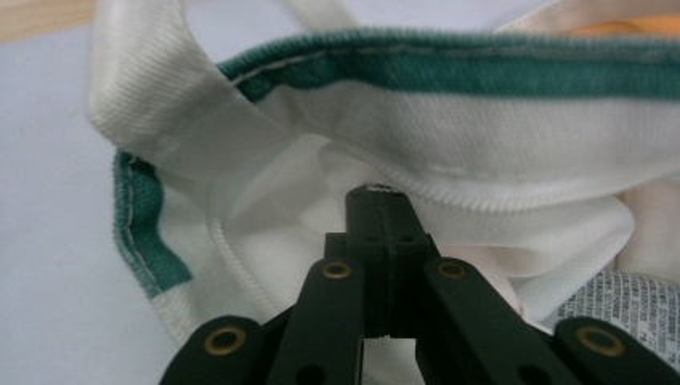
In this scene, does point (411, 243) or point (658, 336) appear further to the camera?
point (658, 336)

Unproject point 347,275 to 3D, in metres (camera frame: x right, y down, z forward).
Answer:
(0.001, 0.016, 0.070)

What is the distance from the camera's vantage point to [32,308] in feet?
0.457

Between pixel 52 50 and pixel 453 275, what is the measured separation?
9.30 inches

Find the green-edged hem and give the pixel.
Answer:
[481, 71]

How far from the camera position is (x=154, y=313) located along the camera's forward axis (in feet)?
0.467

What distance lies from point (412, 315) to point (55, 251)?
156mm

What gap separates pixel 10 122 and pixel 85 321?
10.9 centimetres

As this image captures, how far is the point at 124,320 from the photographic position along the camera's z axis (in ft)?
0.461

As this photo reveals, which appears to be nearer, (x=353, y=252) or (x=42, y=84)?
(x=353, y=252)

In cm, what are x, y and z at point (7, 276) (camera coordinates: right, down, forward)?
(-13.8, 3.5, 14.3)

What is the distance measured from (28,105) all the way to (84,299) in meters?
0.108

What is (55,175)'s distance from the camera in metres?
0.161

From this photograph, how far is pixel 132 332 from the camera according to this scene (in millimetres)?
139

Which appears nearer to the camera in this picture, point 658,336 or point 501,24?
point 658,336

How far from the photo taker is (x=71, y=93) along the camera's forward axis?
179 mm

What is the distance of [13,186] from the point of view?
0.158 meters

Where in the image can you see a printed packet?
(626, 305)

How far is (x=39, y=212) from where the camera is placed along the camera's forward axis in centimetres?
15.4
